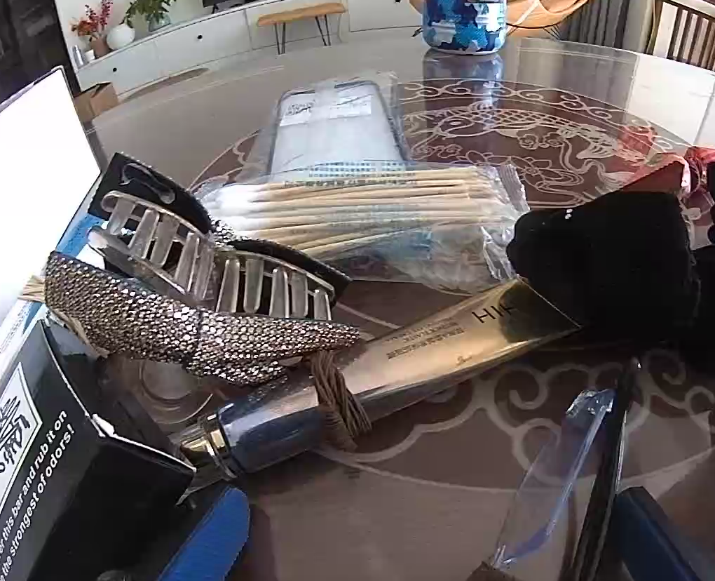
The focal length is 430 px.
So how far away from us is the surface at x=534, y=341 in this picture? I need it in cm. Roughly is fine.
12 cm or so.
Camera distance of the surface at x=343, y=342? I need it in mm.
The surface at x=343, y=342 sits about 123 mm away.
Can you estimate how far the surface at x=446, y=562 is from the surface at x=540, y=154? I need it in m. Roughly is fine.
The distance is about 0.22 m.
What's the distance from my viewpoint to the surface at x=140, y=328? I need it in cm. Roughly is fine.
It's about 10 cm away.
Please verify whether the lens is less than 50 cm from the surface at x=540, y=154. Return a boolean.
True
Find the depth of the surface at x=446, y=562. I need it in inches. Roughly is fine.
It's 4 in away.
